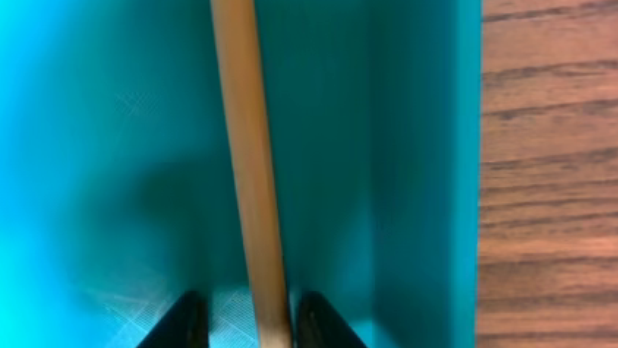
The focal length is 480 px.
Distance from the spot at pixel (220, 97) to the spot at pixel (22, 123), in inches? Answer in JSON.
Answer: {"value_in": 1.5}
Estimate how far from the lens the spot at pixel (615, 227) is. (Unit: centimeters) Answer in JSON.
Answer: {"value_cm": 10.3}
